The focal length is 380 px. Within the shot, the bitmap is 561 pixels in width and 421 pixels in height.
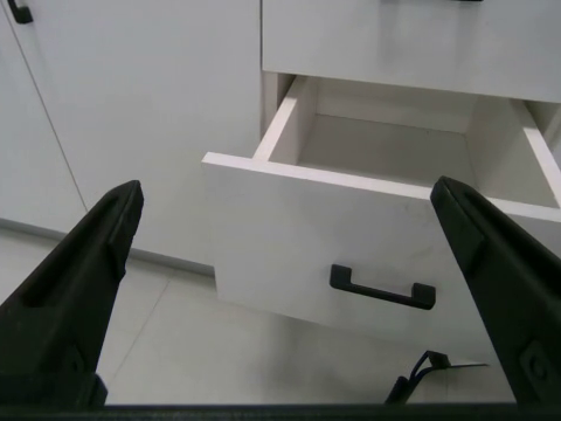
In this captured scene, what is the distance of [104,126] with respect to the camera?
2.022 ft

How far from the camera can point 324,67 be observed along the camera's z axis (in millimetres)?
481

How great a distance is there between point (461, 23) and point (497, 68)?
6.7 centimetres

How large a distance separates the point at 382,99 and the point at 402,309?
0.41 metres

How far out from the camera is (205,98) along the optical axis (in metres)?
0.55

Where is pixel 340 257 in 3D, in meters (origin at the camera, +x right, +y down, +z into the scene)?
(0.061, 0.049, 0.398)

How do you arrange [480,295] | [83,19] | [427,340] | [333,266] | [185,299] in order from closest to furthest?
[480,295] → [333,266] → [427,340] → [83,19] → [185,299]

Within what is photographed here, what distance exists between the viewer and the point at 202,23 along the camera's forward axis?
0.48m

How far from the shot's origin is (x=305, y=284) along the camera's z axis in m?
0.44

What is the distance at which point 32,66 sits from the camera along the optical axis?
0.58 metres

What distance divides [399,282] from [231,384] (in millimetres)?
449

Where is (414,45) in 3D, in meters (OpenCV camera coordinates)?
(0.151, -0.187, 0.445)

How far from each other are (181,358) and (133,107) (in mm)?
475

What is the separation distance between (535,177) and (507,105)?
148 mm

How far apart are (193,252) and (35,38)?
1.426 ft

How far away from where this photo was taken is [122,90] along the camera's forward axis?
566 millimetres

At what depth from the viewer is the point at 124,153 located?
0.64 meters

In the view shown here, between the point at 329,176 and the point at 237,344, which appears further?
the point at 237,344

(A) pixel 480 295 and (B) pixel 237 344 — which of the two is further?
(B) pixel 237 344

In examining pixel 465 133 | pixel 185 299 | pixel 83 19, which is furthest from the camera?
pixel 185 299

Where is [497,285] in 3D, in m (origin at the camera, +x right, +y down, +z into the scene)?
(0.055, 0.019, 0.101)

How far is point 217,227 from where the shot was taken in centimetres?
41.3
